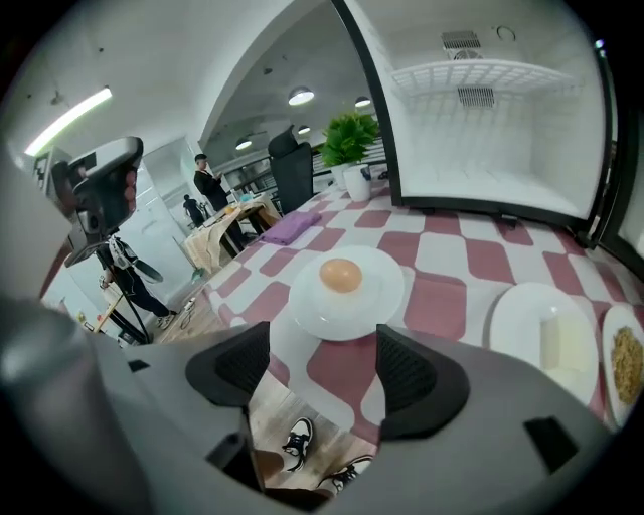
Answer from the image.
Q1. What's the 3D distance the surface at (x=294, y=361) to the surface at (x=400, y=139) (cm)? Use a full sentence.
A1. In the real scene, the surface at (x=294, y=361) and the surface at (x=400, y=139) are separated by 34.5 cm, point to point.

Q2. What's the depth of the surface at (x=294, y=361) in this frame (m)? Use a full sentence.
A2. From where the picture was taken, the surface at (x=294, y=361) is about 0.140 m away.

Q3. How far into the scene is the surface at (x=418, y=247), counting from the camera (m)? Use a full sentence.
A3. The surface at (x=418, y=247) has a depth from the camera of 0.210 m.

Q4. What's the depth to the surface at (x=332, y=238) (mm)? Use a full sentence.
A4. Looking through the camera, the surface at (x=332, y=238) is about 308 mm away.

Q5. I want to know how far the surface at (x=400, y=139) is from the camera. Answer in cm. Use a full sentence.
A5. The camera sees the surface at (x=400, y=139) at a depth of 19.9 cm.

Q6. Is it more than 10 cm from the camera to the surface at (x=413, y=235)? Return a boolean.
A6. True

